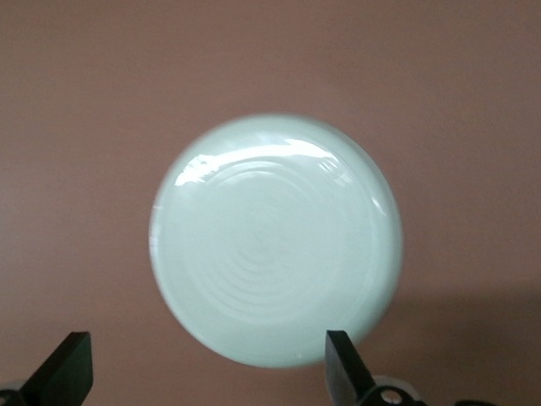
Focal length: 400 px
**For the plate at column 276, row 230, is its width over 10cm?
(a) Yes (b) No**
a

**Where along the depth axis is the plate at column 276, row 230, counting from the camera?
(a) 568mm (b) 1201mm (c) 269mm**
c

